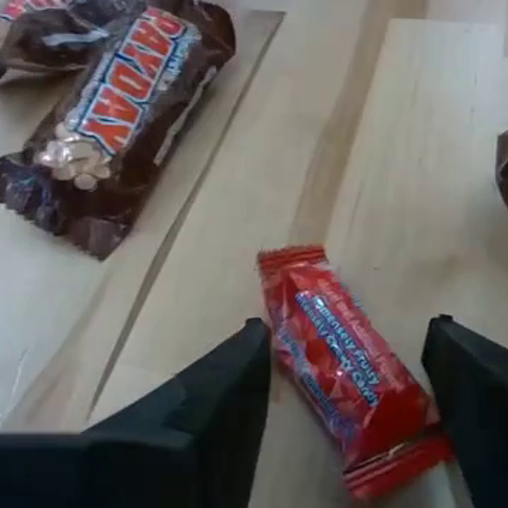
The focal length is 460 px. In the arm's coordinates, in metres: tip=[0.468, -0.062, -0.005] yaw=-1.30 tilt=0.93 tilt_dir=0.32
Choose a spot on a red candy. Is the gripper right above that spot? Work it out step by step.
Red candy: pixel (342, 370)
Where the gripper would land: (352, 338)
Gap right in the picture ≈ -0.003 m
Gap up in the picture ≈ -0.012 m
Picture right, in the arm's axes = (cos(yaw), sin(yaw)) = (cos(-1.30), sin(-1.30)) = (0.267, -0.964)
Picture up, in the arm's axes = (-sin(yaw), cos(yaw)) = (0.964, 0.267)
Move = gap right × picture right + gap up × picture up = -0.003 × (0.267, -0.964) + (-0.012) × (0.964, 0.267) = (-0.012, 0.000) m
New position = tip + move = (0.468, -0.062) + (-0.012, 0.000) = (0.456, -0.062) m
Distance to move = √((-0.012)² + 0.000²) = 0.012 m
Lined up (within 0.02 m)? 0.012 < 0.02, so yes
